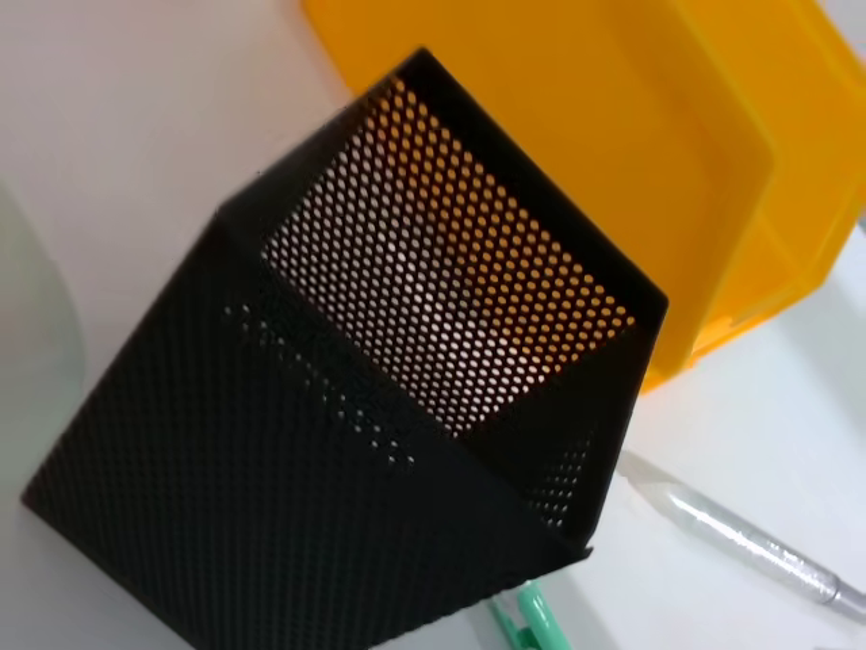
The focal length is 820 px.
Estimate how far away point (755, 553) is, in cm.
32.0
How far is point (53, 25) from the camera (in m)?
0.256
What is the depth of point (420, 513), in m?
0.130
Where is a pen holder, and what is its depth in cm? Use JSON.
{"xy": [353, 432], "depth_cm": 12.4}
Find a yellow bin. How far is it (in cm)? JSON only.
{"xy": [698, 125], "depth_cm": 22.9}
